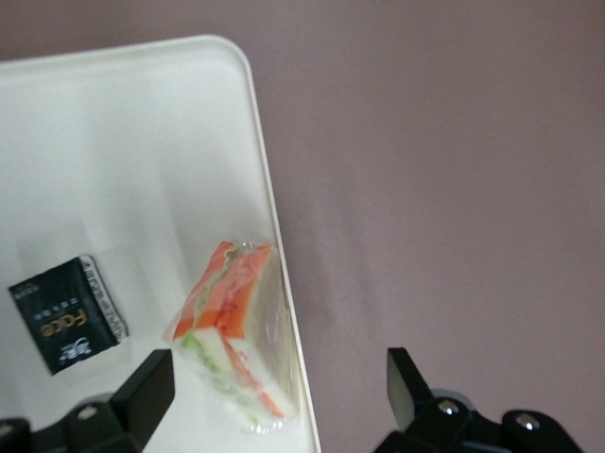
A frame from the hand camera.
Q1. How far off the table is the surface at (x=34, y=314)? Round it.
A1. about 3 cm

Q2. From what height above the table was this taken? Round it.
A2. about 30 cm

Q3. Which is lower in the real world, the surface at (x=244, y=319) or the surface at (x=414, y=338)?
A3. the surface at (x=414, y=338)

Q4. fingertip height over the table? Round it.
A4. about 15 cm

